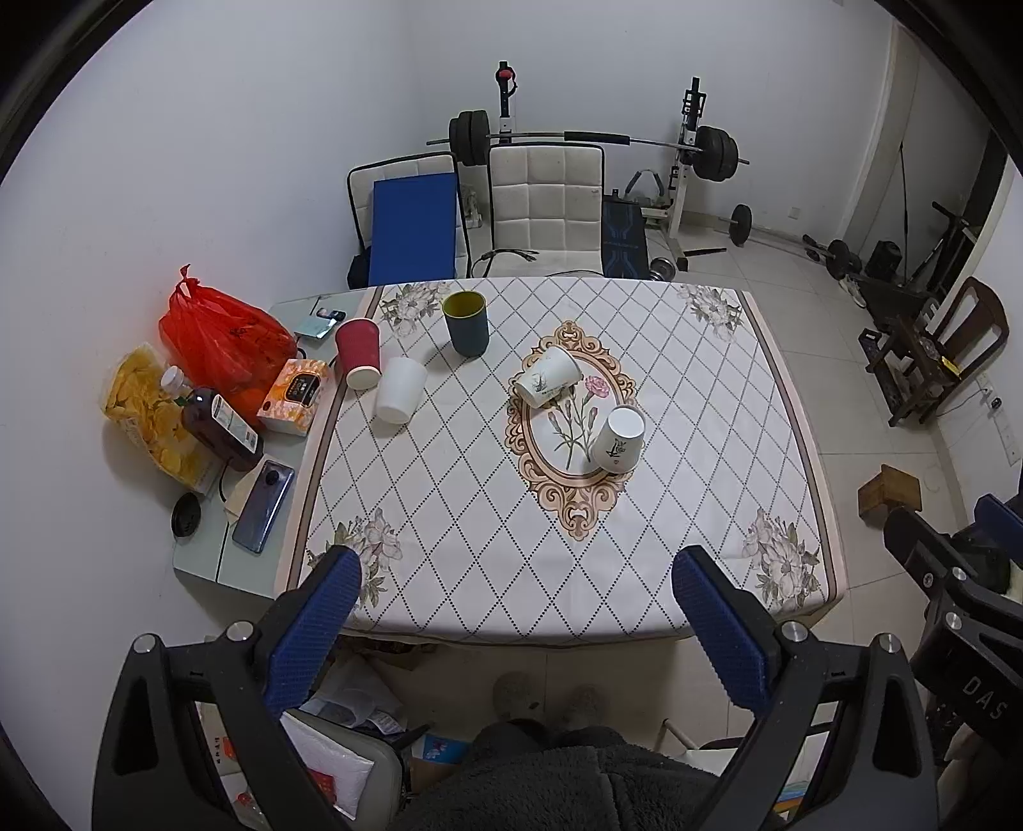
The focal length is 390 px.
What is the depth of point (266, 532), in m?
0.547
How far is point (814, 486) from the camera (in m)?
0.542
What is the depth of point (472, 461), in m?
0.625
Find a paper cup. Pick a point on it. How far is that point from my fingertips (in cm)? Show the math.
Where the fingertips would meet: at (513, 533), depth ~ 13.1 cm
Paper cup: at (555, 371), depth ~ 64.5 cm
Forward = object depth - fingertip depth = 64.5 - 13.1 = 51.4 cm
Right of the fingertips ~ 7.0 cm
Down from the fingertips ~ -13.5 cm
Distance = sqrt(forward**2 + right**2 + down**2) = sqrt(51.4**2 + 7.0**2 + (-13.5)**2) = 53.6 cm
